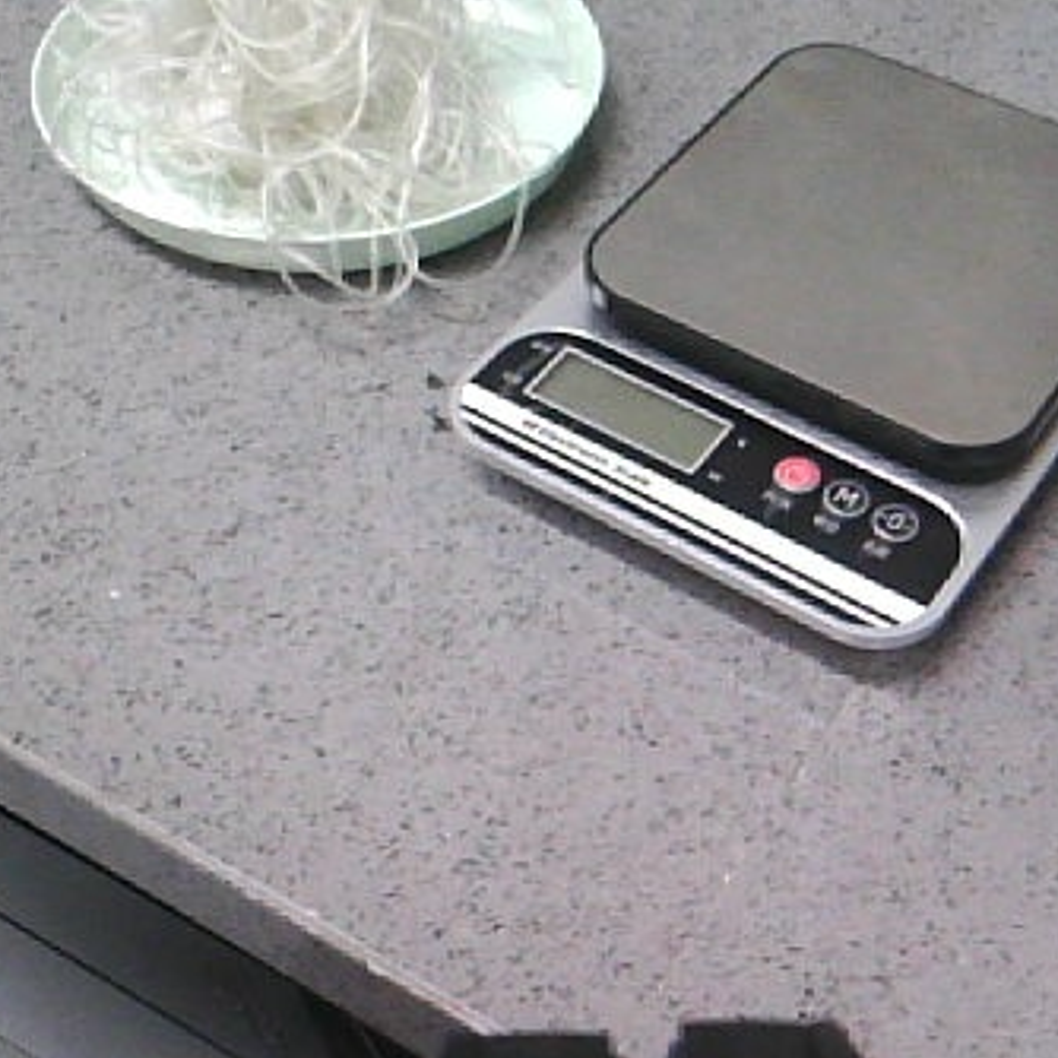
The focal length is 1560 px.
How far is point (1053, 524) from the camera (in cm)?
42.8
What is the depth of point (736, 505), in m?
0.40
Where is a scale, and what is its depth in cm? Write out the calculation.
Pixel: (812, 369)
Endpoints: (646, 187), (1048, 470)
Apparent span = √((1048 − 646)² + (470 − 187)²) = 492 px
Real span ≈ 14.1 cm
Distance from the camera = focal length × real span ÷ apparent span = 1560 × 14.1 ÷ 492 = 44.7 cm
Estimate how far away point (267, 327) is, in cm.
46.7
